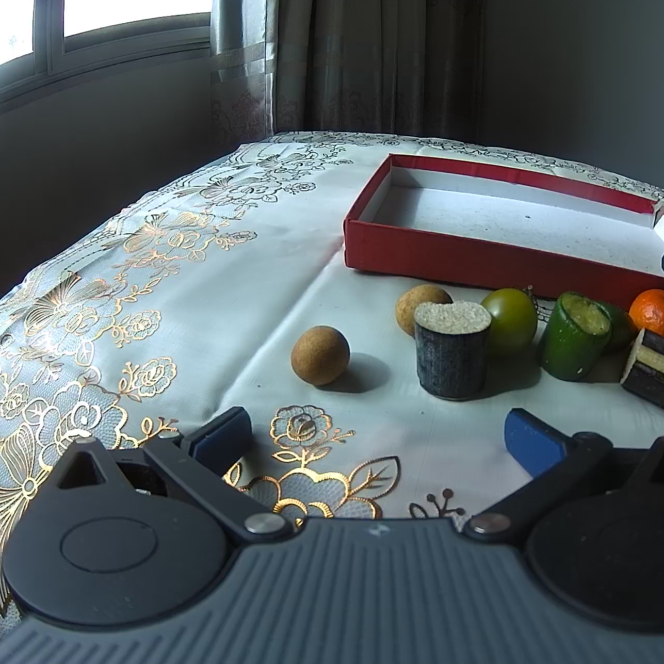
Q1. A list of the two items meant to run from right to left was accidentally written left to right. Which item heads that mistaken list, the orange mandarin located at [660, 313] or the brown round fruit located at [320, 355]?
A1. The brown round fruit

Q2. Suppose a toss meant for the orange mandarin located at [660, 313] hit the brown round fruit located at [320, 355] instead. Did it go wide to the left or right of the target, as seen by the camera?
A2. Left

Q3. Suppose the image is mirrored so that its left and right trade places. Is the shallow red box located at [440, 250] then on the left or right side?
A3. Left

